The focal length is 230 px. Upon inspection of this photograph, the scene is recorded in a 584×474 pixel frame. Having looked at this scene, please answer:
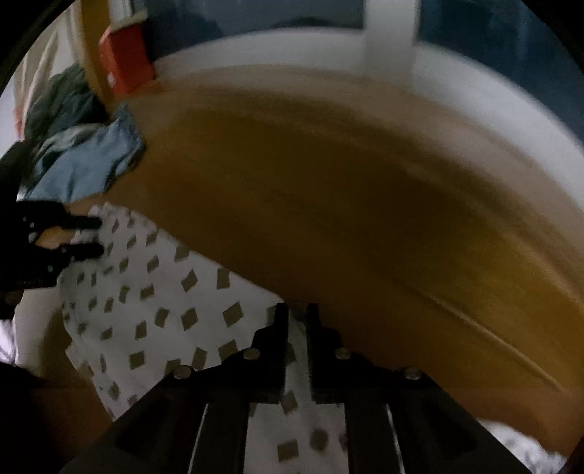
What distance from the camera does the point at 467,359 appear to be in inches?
3.83

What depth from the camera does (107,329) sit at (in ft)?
0.388

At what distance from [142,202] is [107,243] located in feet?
0.194

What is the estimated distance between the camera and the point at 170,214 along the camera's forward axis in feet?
0.610

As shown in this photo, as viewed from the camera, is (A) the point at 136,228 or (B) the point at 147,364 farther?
(A) the point at 136,228

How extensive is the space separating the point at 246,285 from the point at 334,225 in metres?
0.075

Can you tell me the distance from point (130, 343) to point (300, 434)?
0.414 ft

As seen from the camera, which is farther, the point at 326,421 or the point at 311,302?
the point at 311,302

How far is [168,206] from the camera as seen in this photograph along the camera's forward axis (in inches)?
7.57

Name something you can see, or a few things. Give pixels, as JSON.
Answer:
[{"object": "red box", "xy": [124, 58]}]

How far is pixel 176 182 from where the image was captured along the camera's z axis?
0.685ft

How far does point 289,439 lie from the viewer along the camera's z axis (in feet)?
0.272

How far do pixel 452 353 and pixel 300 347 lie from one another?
3.94 inches

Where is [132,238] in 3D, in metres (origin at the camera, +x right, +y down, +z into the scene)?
(-0.146, 0.000, 0.169)

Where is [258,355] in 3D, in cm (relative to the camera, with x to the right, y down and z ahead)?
(-1.3, 4.5, 7.6)

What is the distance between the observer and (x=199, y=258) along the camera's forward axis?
15.3 cm

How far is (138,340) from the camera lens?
11.6cm
